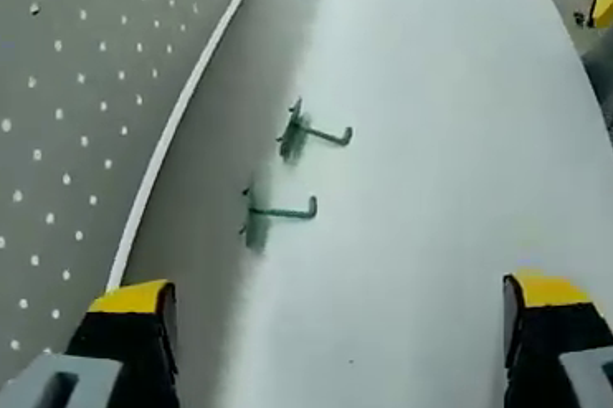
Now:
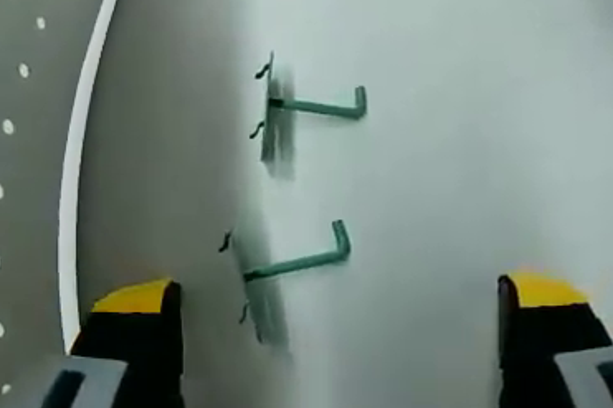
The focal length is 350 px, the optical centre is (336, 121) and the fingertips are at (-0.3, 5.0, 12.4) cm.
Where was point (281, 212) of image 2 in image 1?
[283, 184]
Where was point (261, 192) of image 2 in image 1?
[274, 171]
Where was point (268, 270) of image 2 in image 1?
[264, 210]
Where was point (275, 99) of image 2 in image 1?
[295, 123]
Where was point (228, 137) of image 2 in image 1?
[263, 138]
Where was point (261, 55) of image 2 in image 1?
[293, 98]
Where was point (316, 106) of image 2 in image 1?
[320, 133]
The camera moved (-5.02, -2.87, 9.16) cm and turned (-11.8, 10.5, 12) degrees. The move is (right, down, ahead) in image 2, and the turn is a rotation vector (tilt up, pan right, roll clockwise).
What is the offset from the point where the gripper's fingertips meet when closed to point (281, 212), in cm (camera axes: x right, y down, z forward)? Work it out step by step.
In image 1: (283, 184)
Lens distortion: small
With the camera's turn undone = (283, 184) rotated by (11.8, -10.5, -12) degrees = (224, 129)
Disparity in y = 129 - 212 = -83 px
Pixels from centre = 129 - 121 = 8 px
Depth = (focal length * move down - pixels from centre * move ahead) / disparity = (350 * (-2.87) - 8 * 9.16) / (-83) = (-1004.5 - 73.28) / (-83) = -1077.78 / (-83) = 13.0 cm
Right of the camera ≈ -2.1 cm
Down from the camera ≈ 3.5 cm
From the fingertips = (right, down, depth) - fingertips = (-2.1, 3.5, 13.0) - (-0.3, 5.0, 12.4) = (-1.8, -1.5, 0.6) cm
Between the fingers? maybe
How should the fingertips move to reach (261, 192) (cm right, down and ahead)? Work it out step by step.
In image 1: (274, 171)
Lens distortion: small
With the camera's turn undone = (274, 171) rotated by (11.8, -10.5, -12) degrees = (211, 119)
Disparity in y = 119 - 192 = -73 px
Pixels from centre = 119 - 121 = -2 px
Depth = (focal length * move down - pixels from centre * move ahead) / disparity = (350 * (-2.87) - (-2) * 9.16) / (-73) = (-1004.5 - (-18.32)) / (-73) = -986.18 / (-73) = 13.5 cm
Right of the camera = (x - centre x) * depth / focal length = (261 - 336) * 13.5 / 350 = -2.9 cm
Down from the camera = (y - centre y) * depth / focal length = (192 - 121) * 13.5 / 350 = 2.7 cm
From the fingertips = (right, down, depth) - fingertips = (-2.9, 2.7, 13.5) - (-0.3, 5.0, 12.4) = (-2.6, -2.3, 1.1) cm
Between the fingers? no
